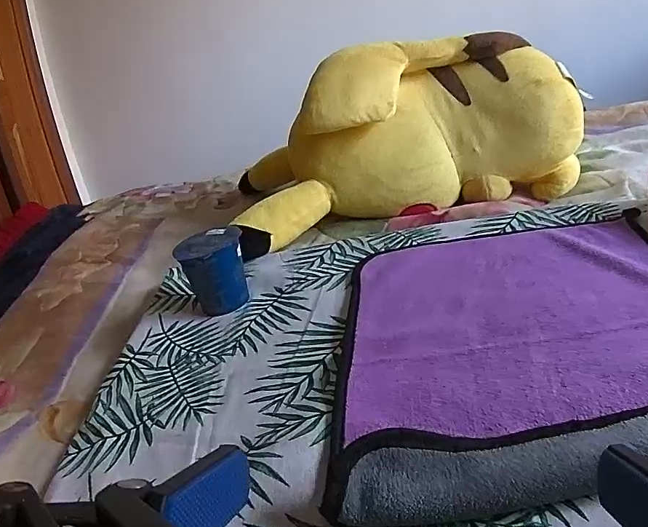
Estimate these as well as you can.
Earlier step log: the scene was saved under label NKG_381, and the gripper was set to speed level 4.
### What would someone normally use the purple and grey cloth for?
Drying or wiping things

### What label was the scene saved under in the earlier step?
NKG_381

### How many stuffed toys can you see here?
One

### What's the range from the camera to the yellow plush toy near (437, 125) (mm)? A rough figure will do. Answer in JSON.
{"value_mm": 607}

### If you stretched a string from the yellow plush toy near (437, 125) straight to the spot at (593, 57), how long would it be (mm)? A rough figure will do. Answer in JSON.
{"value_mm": 1122}

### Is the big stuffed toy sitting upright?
No, it's lying down

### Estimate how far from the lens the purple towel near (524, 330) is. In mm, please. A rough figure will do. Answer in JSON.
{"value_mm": 348}

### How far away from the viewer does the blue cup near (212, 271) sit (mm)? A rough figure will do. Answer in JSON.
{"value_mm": 459}

